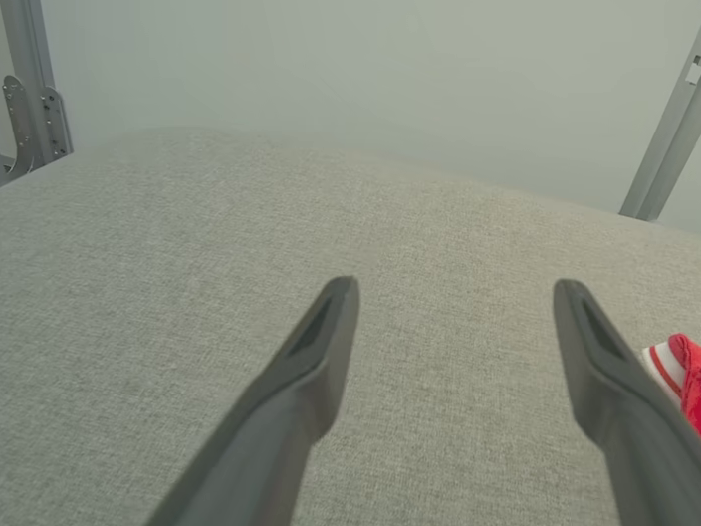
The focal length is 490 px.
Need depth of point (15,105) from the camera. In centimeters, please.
89.0 cm
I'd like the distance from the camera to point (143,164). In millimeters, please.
425 mm
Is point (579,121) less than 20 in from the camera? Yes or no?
no
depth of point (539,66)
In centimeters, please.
66.8 cm
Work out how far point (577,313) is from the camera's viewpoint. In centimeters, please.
8.8 cm
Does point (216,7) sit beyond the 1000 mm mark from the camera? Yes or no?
no
